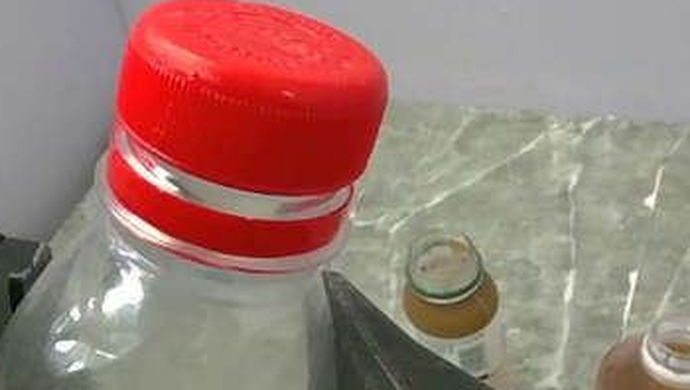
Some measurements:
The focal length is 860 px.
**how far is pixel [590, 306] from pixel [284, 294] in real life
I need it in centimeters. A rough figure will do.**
56 cm

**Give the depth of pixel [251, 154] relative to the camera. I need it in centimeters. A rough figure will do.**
9 cm

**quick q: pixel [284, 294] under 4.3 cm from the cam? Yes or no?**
No

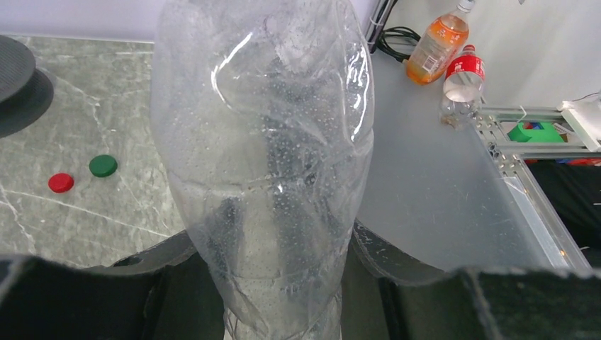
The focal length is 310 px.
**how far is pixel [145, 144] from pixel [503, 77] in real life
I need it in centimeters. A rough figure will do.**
109 cm

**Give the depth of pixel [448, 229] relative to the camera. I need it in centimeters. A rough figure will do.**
57 cm

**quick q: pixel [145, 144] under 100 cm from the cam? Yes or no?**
Yes

